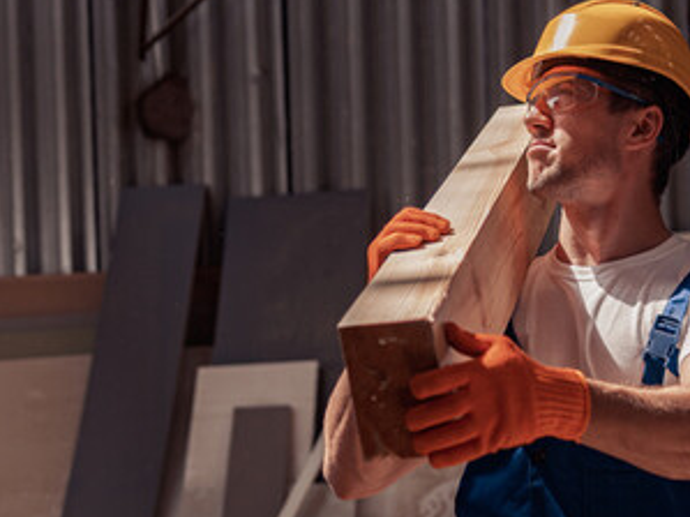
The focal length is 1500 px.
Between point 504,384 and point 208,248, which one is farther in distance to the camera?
point 208,248

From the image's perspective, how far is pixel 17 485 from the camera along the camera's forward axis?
573cm

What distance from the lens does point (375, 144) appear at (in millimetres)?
5944

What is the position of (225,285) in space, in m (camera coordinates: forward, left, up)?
(5.78, 0.45, -0.10)

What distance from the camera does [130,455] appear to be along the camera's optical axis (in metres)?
5.60

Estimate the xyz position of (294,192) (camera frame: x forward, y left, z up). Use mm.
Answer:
(5958, 197, 259)

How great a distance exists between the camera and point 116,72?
6163 mm

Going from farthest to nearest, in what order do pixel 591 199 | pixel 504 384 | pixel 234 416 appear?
pixel 234 416 → pixel 591 199 → pixel 504 384

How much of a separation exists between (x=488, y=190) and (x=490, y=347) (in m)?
0.60

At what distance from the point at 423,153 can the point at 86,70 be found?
1.43 metres

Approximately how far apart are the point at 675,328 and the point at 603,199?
0.82ft

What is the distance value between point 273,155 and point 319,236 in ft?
1.46

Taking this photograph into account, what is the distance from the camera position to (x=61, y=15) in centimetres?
622

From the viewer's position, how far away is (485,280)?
6.59ft

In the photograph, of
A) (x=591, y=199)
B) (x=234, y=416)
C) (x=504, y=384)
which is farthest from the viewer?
(x=234, y=416)

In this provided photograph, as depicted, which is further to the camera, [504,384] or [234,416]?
[234,416]

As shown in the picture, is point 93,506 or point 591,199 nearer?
point 591,199

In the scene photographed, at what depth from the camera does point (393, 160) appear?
5890 millimetres

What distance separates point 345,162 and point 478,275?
4001 millimetres

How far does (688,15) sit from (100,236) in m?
2.50

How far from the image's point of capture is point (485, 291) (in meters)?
2.00

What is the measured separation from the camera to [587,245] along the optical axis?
2278mm

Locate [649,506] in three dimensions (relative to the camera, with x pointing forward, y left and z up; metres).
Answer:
(2.03, -0.42, -0.34)
